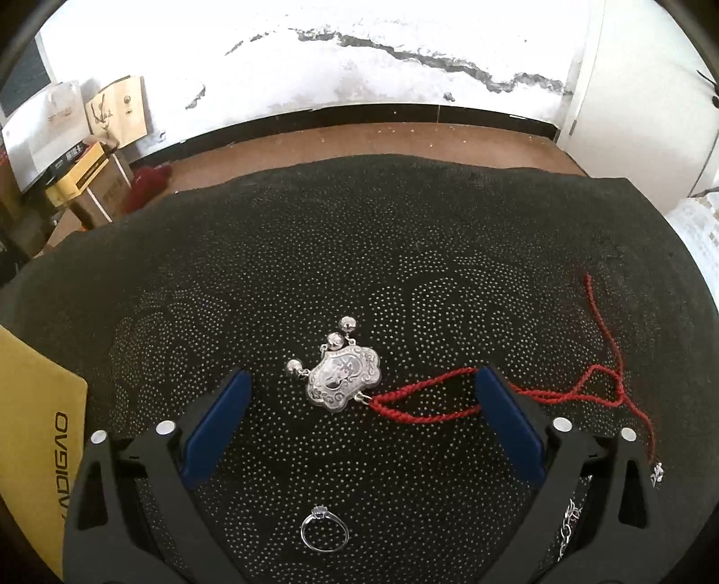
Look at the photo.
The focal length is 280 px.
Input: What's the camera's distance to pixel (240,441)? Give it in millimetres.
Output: ~95 millimetres
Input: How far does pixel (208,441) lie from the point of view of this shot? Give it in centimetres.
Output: ~6.8 centimetres
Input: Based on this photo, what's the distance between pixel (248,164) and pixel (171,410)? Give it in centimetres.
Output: ~116.2 centimetres
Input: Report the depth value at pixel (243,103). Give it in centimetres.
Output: ~98.0 centimetres
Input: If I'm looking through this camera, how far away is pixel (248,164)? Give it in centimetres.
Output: ~101.7 centimetres
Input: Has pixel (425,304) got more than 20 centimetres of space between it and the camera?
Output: no
